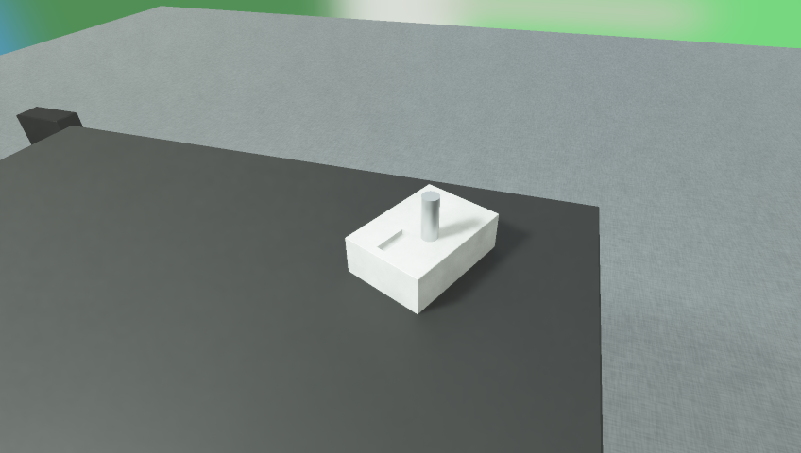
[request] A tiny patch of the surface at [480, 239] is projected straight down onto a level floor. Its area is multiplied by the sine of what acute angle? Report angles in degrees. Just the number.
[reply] 0
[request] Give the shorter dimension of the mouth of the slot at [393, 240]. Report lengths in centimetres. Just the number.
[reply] 1
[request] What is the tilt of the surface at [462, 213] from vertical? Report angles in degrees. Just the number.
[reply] 90
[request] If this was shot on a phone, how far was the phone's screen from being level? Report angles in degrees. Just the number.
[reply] 54
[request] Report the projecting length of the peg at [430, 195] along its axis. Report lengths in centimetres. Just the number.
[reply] 5
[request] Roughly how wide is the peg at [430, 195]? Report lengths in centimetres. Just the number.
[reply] 2
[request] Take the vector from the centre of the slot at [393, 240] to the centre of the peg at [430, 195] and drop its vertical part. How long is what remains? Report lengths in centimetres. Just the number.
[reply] 4
